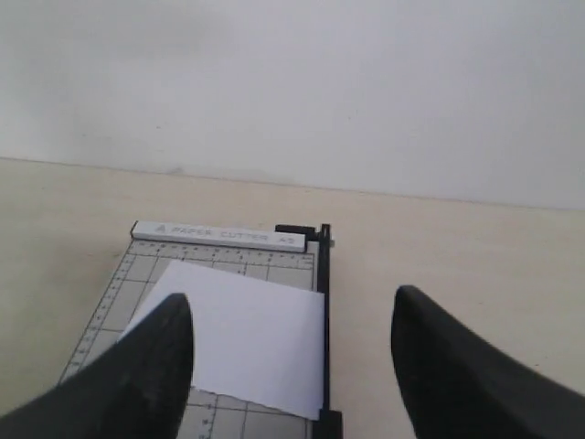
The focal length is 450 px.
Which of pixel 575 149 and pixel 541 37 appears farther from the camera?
pixel 575 149

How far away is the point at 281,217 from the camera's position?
0.543 meters

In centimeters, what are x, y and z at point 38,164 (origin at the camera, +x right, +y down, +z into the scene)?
(-33.9, -4.7, 61.1)

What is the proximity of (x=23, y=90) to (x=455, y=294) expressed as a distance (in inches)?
21.16

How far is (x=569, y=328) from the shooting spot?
424 millimetres

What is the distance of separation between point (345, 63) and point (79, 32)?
0.284 meters

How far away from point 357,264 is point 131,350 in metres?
0.409

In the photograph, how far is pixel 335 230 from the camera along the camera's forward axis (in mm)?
529

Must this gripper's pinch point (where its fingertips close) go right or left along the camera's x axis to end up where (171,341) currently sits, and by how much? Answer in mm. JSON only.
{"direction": "left", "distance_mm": 28}

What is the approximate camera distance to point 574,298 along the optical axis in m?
0.456

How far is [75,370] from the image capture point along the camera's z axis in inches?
12.92

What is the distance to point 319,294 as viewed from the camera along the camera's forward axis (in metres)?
0.395

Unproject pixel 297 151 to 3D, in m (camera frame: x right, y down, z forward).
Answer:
(0.008, -0.060, 0.558)

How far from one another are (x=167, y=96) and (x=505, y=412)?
20.28 inches

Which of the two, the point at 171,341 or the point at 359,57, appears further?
the point at 359,57

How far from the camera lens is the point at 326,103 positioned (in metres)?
0.509

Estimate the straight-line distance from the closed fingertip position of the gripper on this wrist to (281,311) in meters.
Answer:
0.266

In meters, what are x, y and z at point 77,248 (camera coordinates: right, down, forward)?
(-0.229, 0.052, 0.486)

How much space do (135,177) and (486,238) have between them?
445 mm

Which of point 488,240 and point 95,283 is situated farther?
point 488,240

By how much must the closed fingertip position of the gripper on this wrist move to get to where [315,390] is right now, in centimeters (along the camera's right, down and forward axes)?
(1.6, 10.1, 20.1)

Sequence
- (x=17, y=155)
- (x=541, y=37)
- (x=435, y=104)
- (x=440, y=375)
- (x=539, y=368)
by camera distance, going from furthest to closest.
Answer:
(x=17, y=155)
(x=435, y=104)
(x=541, y=37)
(x=539, y=368)
(x=440, y=375)

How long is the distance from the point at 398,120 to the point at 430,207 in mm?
129

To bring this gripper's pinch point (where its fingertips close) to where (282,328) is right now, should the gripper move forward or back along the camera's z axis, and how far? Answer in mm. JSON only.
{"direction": "forward", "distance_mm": 244}

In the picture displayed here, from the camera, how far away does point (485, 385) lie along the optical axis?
0.072 meters

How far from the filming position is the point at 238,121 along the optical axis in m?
0.538

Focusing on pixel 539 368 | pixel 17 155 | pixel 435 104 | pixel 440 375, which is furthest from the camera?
pixel 17 155
